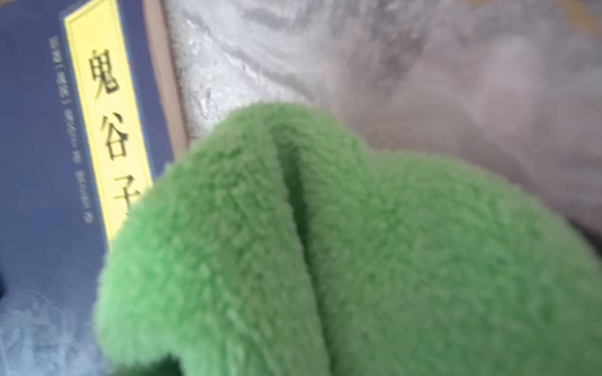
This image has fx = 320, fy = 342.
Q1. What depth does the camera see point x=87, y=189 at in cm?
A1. 12.2 cm

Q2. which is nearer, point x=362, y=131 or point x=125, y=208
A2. point x=362, y=131

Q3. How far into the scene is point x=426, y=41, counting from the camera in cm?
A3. 7.0 cm

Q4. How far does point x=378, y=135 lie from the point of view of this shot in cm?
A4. 7.8 cm

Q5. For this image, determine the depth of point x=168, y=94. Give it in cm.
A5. 10.9 cm

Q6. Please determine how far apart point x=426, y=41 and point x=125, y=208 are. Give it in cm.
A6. 11.2 cm

